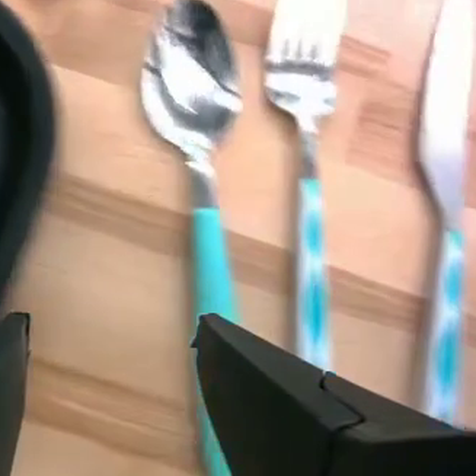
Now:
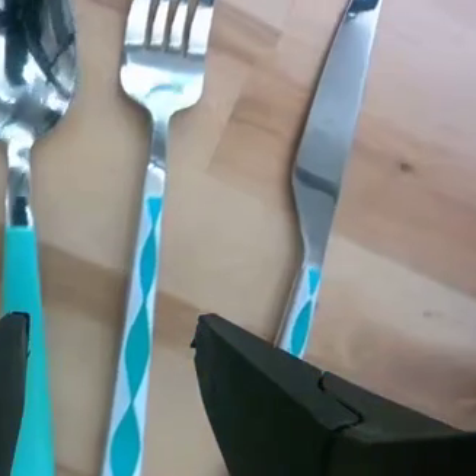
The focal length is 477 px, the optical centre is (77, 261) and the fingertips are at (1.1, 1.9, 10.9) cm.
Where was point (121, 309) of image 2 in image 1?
[292, 281]
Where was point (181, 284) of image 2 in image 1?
[342, 256]
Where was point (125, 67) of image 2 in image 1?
[271, 85]
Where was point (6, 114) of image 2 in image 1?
[184, 121]
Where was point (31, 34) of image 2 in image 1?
[201, 54]
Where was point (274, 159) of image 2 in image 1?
[401, 148]
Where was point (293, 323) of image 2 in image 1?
[448, 279]
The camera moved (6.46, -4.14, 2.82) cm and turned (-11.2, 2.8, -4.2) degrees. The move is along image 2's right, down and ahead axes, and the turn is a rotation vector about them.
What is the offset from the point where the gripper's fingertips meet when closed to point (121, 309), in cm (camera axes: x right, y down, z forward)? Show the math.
Match in image 1: (292, 281)
Lens distortion: small
Without the rotation = (292, 281) rotated by (11.2, -2.8, 4.2) degrees = (267, 203)
Parallax in x = 267 - 121 = 146 px
Pixels from centre = 267 - 77 = 190 px
Depth = (focal length * move right - pixels from centre * move ahead) / parallax = (477 * 6.46 - 190 * 2.82) / 146 = (3081.42 - 535.8) / 146 = 2545.62 / 146 = 17.4 cm
Right of the camera = (x - centre x) * depth / focal length = (121 - 77) * 17.4 / 477 = 1.6 cm
Down from the camera = (y - centre y) * depth / focal length = (309 - 261) * 17.4 / 477 = 1.8 cm
From the fingertips = (right, down, depth) - fingertips = (1.6, 1.8, 17.4) - (1.1, 1.9, 10.9) = (0.5, -0.1, 6.5) cm
Between the fingers? no
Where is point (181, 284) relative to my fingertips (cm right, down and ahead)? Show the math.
Match in image 1: (342, 256)
Lens distortion: small
Without the rotation = (342, 256) rotated by (11.2, -2.8, 4.2) degrees = (320, 181)
Parallax in x = 320 - 181 = 139 px
Pixels from centre = 320 - 77 = 243 px
Depth = (focal length * move right - pixels from centre * move ahead) / parallax = (477 * 6.46 - 243 * 2.82) / 139 = (3081.42 - 685.26) / 139 = 2396.16 / 139 = 17.2 cm
Right of the camera = (x - centre x) * depth / focal length = (181 - 77) * 17.2 / 477 = 3.8 cm
Down from the camera = (y - centre y) * depth / focal length = (284 - 261) * 17.2 / 477 = 0.8 cm
From the fingertips = (right, down, depth) - fingertips = (3.8, 0.8, 17.2) - (1.1, 1.9, 10.9) = (2.7, -1.1, 6.3) cm
Between the fingers? no
